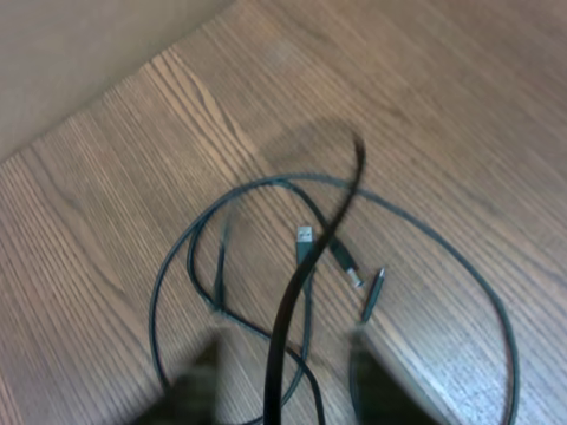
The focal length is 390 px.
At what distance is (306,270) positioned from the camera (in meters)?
0.31

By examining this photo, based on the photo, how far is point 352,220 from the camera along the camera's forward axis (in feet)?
1.04

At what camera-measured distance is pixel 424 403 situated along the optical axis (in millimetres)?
272

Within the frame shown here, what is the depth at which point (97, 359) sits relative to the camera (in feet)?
1.03

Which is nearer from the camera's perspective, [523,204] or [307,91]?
[523,204]

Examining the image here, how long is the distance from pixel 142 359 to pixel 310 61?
30.2cm

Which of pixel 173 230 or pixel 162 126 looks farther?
pixel 162 126

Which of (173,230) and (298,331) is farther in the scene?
(173,230)

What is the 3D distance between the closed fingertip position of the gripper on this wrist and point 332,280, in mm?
215

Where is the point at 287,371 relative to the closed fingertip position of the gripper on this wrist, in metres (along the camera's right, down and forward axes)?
(0.002, 0.087, 0.196)

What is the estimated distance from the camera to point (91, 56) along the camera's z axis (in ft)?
1.18

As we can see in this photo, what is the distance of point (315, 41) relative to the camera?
37.2cm

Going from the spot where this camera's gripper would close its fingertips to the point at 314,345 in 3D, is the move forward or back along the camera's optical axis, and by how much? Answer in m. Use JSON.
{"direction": "forward", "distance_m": 0.199}

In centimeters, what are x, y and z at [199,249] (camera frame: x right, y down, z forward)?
(-7.2, 3.2, 32.8)

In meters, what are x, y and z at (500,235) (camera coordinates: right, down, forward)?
(0.170, 0.018, 0.297)

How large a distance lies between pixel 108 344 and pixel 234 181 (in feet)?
0.56

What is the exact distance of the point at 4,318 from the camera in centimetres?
33.8

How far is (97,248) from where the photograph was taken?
34.3 centimetres

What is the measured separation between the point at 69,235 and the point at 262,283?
0.609 feet

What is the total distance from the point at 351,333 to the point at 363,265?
0.176 ft

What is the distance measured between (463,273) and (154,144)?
0.961 ft

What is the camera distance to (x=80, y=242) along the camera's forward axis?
13.65 inches

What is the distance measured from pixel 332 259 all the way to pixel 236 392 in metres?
0.13

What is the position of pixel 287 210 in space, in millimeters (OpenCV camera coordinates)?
(4, -1, 327)

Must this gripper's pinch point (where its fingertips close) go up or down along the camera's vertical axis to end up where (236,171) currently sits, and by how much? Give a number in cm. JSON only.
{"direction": "up", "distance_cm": 7.0}
